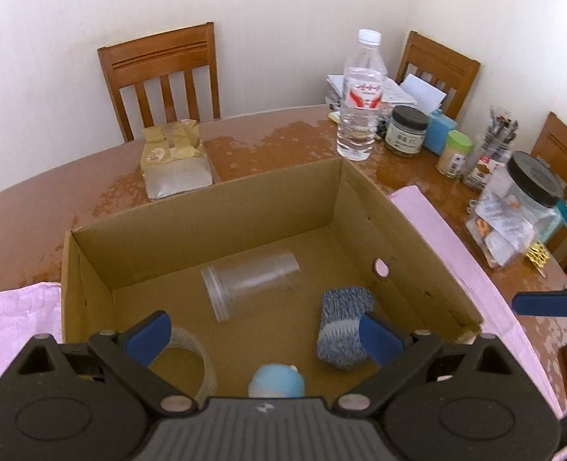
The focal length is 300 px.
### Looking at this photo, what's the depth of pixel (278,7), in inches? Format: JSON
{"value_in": 33.8}

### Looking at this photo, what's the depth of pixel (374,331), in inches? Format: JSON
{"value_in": 4.7}

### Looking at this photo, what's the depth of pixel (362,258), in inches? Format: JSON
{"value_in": 13.1}

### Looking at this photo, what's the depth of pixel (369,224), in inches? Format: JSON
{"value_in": 11.8}

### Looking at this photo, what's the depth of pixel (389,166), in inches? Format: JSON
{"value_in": 19.4}

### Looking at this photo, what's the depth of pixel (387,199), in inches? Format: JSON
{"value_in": 10.4}

